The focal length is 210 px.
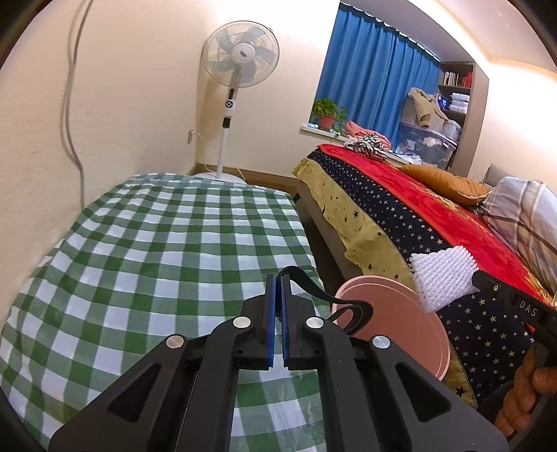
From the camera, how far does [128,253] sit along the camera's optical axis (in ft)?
0.89

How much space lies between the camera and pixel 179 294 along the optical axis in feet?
0.81

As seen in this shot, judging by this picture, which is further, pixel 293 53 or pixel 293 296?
pixel 293 53

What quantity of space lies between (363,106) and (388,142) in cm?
63.0

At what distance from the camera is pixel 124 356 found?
5.92 inches

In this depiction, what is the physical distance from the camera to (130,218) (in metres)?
0.34

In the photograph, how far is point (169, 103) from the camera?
67.3 centimetres

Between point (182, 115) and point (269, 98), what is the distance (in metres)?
0.69

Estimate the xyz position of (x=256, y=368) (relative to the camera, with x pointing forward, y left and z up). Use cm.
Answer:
(6.4, 0.8, -5.0)

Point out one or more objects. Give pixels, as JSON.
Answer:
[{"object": "black strap", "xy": [333, 299]}]

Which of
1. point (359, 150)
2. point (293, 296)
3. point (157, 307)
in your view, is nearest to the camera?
point (293, 296)

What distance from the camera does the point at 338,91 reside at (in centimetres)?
188.2

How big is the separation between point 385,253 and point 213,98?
144.3cm

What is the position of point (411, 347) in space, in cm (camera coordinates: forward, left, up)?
(33.3, -27.7, -25.2)

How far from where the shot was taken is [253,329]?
75 millimetres

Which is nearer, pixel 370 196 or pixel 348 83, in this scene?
pixel 370 196

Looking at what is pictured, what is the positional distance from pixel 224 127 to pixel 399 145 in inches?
82.91

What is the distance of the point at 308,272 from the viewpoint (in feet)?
1.09
